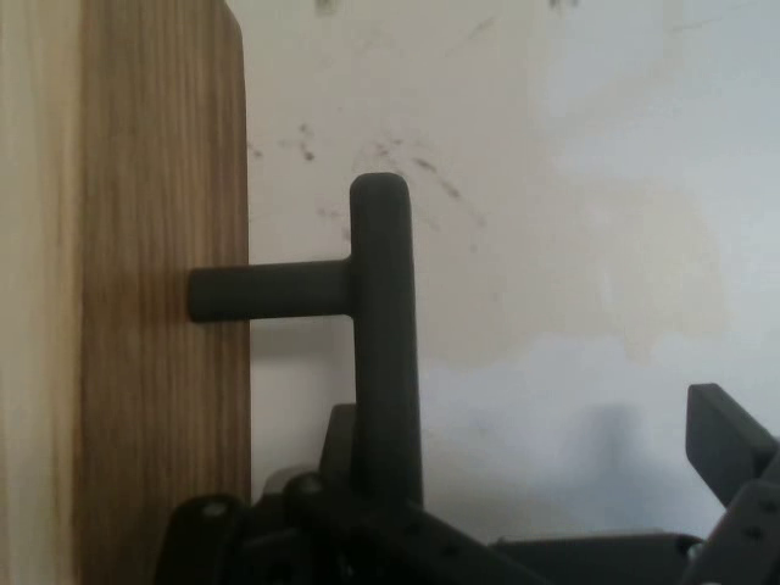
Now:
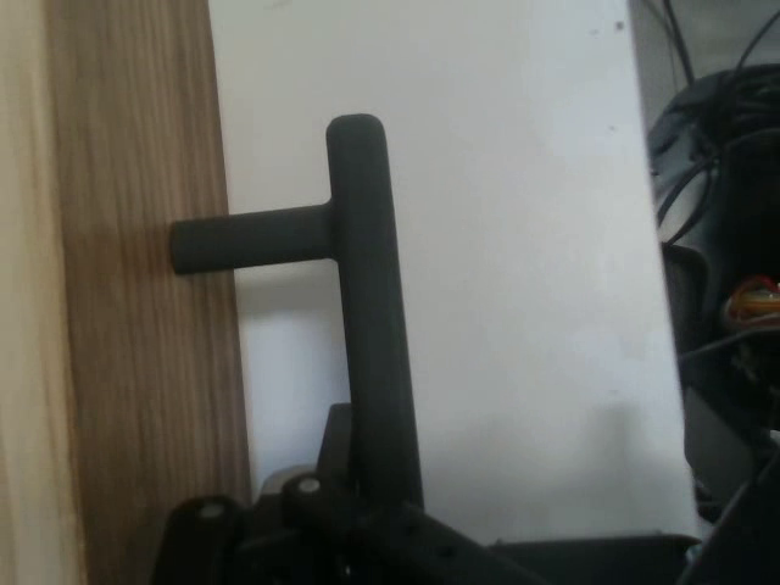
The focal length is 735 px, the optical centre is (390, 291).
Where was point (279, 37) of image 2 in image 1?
[689, 52]
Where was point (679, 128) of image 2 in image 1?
out of view
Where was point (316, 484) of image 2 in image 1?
on the gripper
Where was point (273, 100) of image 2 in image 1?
[680, 116]
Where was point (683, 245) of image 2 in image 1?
out of view
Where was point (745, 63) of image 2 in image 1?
out of view
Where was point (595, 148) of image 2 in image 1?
out of view
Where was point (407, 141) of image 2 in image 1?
out of view
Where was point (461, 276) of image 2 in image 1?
out of view
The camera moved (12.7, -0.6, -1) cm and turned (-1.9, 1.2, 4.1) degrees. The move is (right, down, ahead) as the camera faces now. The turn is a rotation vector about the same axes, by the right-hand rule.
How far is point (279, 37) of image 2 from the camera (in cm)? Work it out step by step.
In image 1: (689, 52)
Lens distortion: small
Without the rotation = (689, 52) rotated by (1.9, -1.2, -4.1) degrees = (656, 6)
Parallax in x = 656 − 279 = 377 px
Pixels from centre = 656 − 390 = 266 px
Depth = (focal length × move right − pixels from centre × move ahead) ÷ parallax = (735 × 12.7 − 266 × (-1)) ÷ 377 = (9334.5 − (-266)) ÷ 377 = 9600.5 ÷ 377 = 25.5 cm
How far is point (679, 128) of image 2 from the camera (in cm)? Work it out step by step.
In image 1: out of view, so can't triangulate
Estimated depth ≈ 65.0 cm
